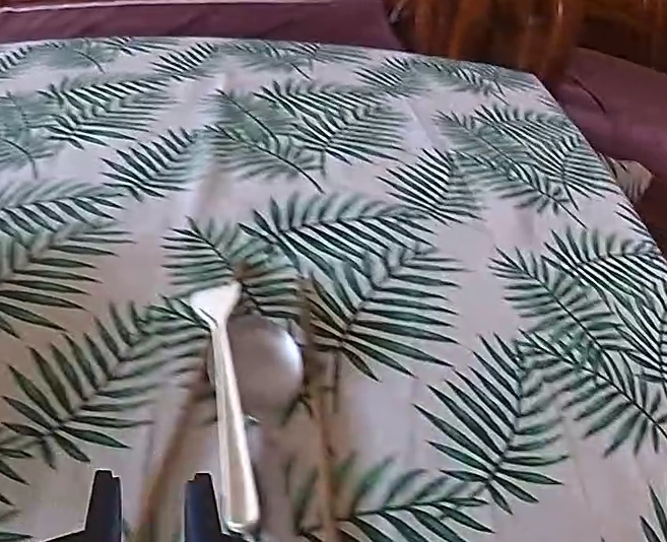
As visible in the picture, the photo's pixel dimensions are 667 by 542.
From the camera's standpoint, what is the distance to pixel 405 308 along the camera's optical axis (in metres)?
0.354

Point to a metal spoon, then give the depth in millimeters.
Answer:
(267, 359), 293 millimeters

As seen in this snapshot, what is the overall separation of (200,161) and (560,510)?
33.4 cm

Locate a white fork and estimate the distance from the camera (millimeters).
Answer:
(223,387), 281 millimeters

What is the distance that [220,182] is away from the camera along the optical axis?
0.430 metres

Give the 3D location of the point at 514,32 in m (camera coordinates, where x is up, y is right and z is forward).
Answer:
(0.349, 0.286, 0.861)

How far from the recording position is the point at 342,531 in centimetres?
24.3

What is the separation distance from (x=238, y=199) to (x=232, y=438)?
7.68 inches

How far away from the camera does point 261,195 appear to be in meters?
0.425

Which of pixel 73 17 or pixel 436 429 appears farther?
pixel 73 17

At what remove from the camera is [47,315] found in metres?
0.311

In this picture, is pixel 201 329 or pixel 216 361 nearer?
pixel 216 361

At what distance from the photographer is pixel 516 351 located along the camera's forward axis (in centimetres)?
34.1

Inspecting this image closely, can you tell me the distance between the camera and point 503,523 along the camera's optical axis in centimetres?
25.6

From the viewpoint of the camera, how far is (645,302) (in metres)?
0.396

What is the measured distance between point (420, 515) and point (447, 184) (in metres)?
0.276

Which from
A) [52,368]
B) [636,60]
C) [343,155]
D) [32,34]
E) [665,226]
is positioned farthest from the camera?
[636,60]

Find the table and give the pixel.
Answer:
(611,365)

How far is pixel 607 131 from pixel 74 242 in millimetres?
760

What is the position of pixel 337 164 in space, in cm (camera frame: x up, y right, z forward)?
(7.9, 0.5, 46.8)
